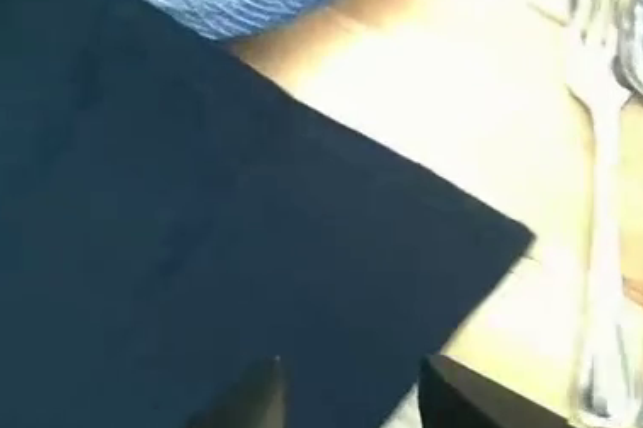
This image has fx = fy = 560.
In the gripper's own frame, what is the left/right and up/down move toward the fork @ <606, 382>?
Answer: Right: 9.9cm and down: 4.7cm.
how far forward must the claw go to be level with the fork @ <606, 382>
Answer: 7.5cm.
